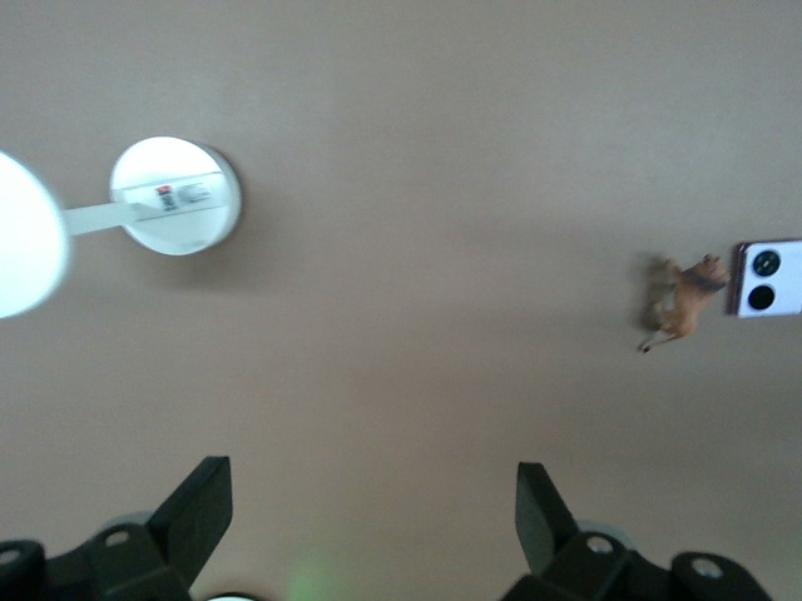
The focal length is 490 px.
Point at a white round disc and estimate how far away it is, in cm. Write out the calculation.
Position in the image: (173, 175)
Edge pixels: (110, 195), (239, 195)
Apparent size = 239 - 110 = 129 px
True size: about 12.7 cm
Distance = focal length * true size / apparent size = 490 * 12.7 / 129 = 48.2 cm
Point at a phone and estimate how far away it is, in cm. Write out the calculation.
Position in the image: (767, 274)
Edge pixels: (765, 241), (765, 316)
Apparent size = 316 - 241 = 75 px
True size: about 8.8 cm
Distance = focal length * true size / apparent size = 490 * 8.8 / 75 = 57.5 cm
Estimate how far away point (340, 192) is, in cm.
52.2
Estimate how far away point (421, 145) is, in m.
0.51
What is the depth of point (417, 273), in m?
0.55
